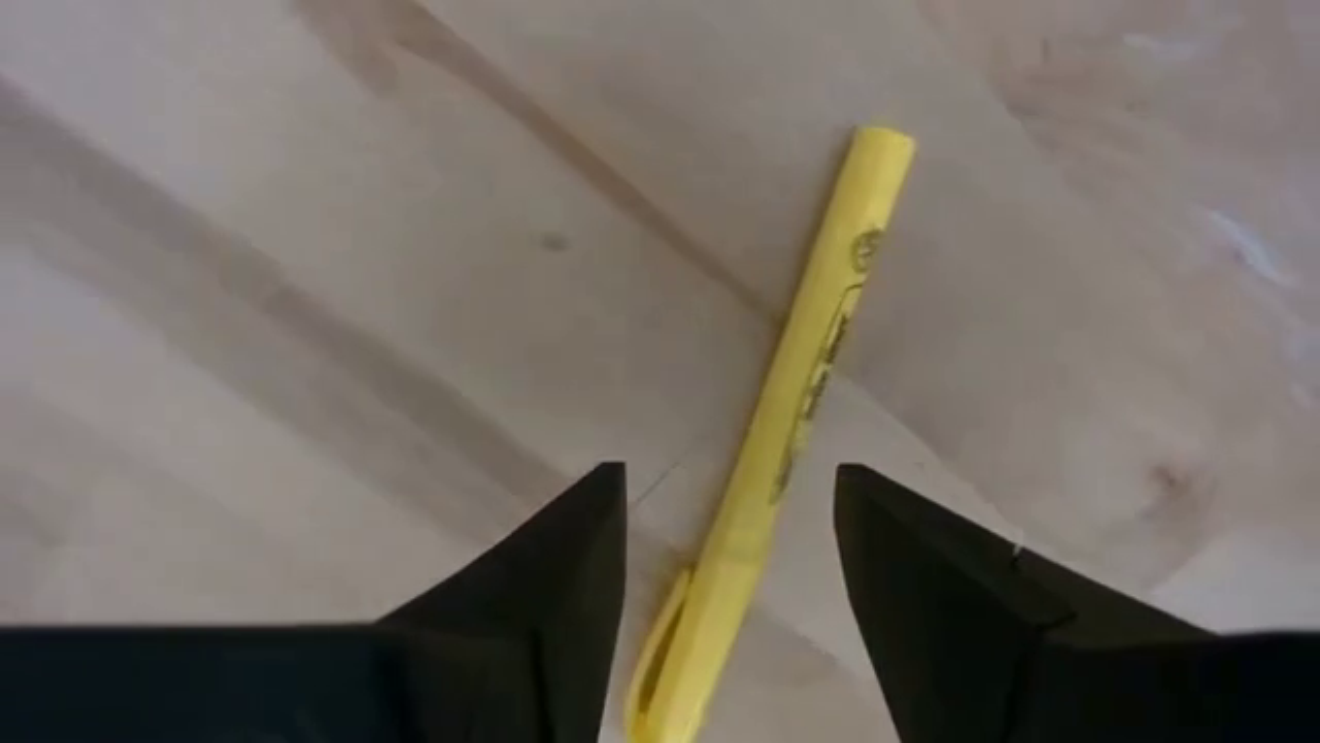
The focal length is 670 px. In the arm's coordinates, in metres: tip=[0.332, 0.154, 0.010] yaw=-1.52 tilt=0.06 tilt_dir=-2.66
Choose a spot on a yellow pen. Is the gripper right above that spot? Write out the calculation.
Yellow pen: pixel (795, 422)
Spot straight below the gripper: (718, 442)
Error right in the picture: about 0.011 m
Error up in the picture: about 0.008 m
Picture right, in the arm's axes = (cos(yaw), sin(yaw)) = (cos(-1.52), sin(-1.52)) = (0.051, -0.999)
Picture up, in the arm's axes = (-sin(yaw), cos(yaw)) = (0.999, 0.051)
Move = error right * picture right + error up * picture up = 0.011 * (0.051, -0.999) + 0.008 * (0.999, 0.051) = (0.009, -0.011) m
Goal = tip + move = (0.332, 0.154) + (0.009, -0.011) = (0.341, 0.143) m
Distance to move = sqrt(0.009^2 + (-0.011)^2) = 0.014 m
Lined up (within 0.02 m)? 0.014 < 0.02, so yes
